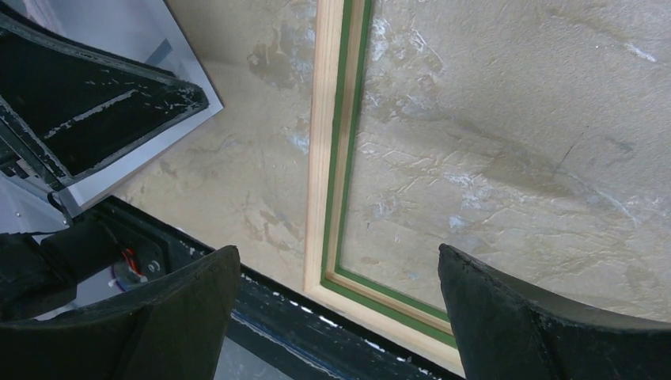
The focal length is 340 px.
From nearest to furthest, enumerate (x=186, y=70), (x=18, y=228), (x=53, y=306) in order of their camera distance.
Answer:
(x=186, y=70) < (x=53, y=306) < (x=18, y=228)

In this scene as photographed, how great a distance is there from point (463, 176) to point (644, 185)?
7.8 centimetres

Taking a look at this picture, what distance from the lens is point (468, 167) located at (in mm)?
186

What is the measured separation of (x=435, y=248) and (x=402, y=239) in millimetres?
22

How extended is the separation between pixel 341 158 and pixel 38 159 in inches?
5.88

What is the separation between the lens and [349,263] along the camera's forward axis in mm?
258

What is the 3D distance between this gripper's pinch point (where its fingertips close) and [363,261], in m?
0.106

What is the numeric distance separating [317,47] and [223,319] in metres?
0.136

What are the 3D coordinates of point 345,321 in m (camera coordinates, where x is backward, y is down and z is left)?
(-0.294, 0.108, -0.003)

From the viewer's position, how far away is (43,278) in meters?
0.335

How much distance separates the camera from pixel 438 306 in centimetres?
23.5

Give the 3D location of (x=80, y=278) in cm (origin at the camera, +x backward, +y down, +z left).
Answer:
(-37.8, 9.3, 29.1)

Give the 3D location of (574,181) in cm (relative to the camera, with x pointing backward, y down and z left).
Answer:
(-16.5, -0.6, -11.3)

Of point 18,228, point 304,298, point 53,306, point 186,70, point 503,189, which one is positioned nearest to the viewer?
point 503,189

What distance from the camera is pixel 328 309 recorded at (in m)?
0.298

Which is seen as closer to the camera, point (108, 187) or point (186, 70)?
point (186, 70)

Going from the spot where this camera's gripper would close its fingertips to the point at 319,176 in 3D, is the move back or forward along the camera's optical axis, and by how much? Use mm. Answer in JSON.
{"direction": "forward", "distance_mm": 66}

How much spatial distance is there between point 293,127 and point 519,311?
182 millimetres

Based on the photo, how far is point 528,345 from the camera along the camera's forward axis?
77 millimetres

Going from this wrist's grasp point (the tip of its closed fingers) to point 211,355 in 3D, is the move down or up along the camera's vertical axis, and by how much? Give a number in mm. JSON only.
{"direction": "down", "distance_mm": 28}

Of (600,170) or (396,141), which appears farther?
(396,141)

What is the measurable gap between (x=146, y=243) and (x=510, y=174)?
37.5 cm

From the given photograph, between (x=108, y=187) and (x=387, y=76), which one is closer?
(x=387, y=76)

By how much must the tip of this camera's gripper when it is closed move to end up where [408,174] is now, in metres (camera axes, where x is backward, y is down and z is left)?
(-0.056, -0.038, -0.042)

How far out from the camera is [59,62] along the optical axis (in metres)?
0.151

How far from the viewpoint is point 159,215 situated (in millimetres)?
359

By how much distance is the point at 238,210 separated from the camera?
0.294 metres
